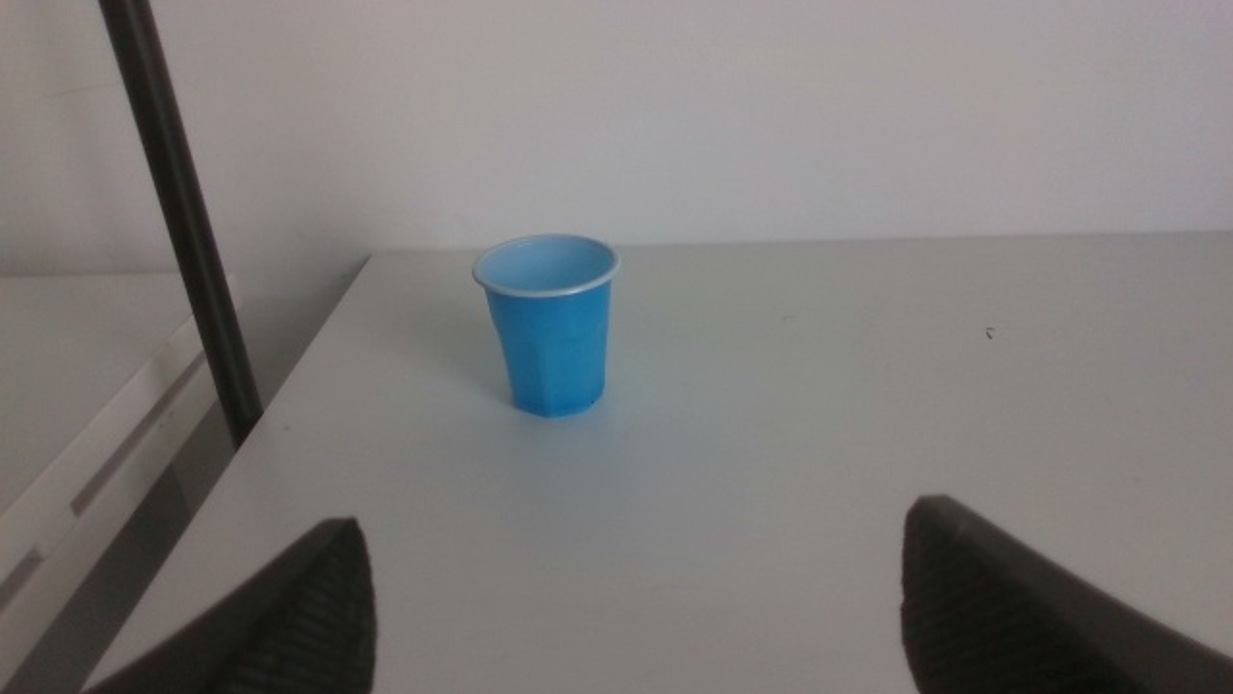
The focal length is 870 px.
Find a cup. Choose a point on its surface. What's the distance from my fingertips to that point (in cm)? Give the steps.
Where the fingertips would meet: pixel (653, 560), depth ~ 11.9 cm
Cup: pixel (550, 320), depth ~ 40.8 cm
Ahead = object depth - fingertip depth = 40.8 - 11.9 = 28.9 cm
Right of the fingertips ~ -3.9 cm
Down from the fingertips ~ -4.3 cm
Distance = sqrt(ahead**2 + right**2 + down**2) = sqrt(28.9**2 + (-3.9)**2 + (-4.3)**2) = 29.5 cm
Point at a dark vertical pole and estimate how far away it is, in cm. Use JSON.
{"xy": [183, 213], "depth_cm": 40.8}
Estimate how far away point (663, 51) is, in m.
0.571
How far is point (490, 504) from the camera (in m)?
0.387
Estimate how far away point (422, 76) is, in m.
0.584
